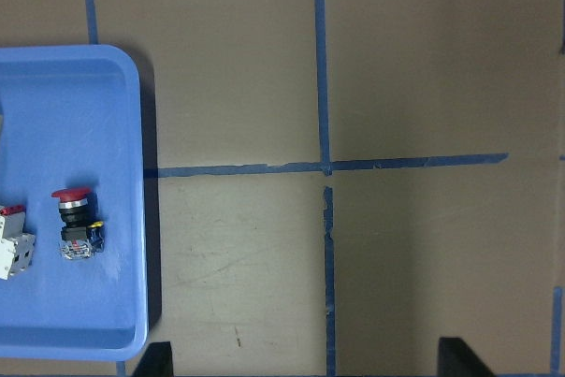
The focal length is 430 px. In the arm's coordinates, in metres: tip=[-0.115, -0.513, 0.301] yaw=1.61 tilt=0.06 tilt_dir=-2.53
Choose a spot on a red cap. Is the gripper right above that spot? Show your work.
Red cap: at (77, 194)
Going straight down, the gripper lands at: (291, 228)
Offset right in the picture: about -0.223 m
Offset up in the picture: about 0.044 m
Picture right, in the arm's axes = (cos(yaw), sin(yaw)) = (cos(1.61), sin(1.61)) = (-0.039, 0.999)
Picture up, in the arm's axes = (-sin(yaw), cos(yaw)) = (-0.999, -0.039)
Move = offset right * picture right + offset up * picture up = -0.223 * (-0.039, 0.999) + 0.044 * (-0.999, -0.039) = (-0.035, -0.224) m
New position = tip + move = (-0.115, -0.513) + (-0.035, -0.224) = (-0.150, -0.737) m
Length of the move = sqrt((-0.035)^2 + (-0.224)^2) = 0.227 m
Lined up (within 0.02 m)? 0.227 >= 0.02, so no
